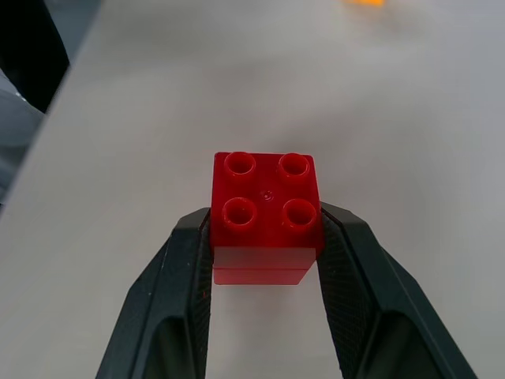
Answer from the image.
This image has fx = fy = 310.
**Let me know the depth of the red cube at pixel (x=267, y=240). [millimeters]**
~81 millimeters

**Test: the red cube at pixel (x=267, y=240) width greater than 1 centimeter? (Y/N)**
Y

